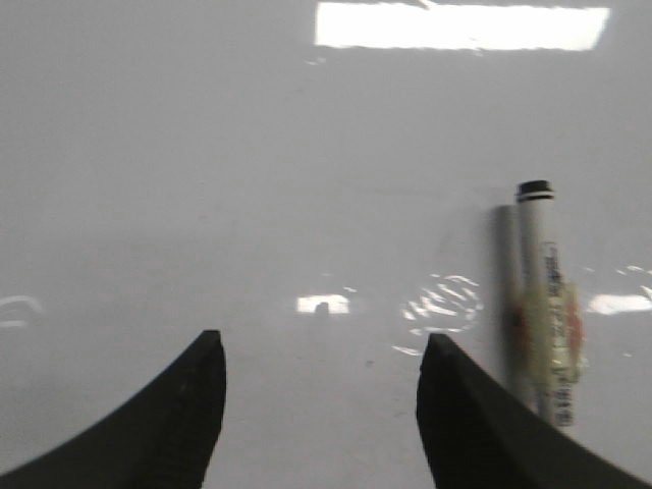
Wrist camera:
How far does the marker located at (551,359) sit from the gripper fingertips? Roughly is fine. -> 5 inches
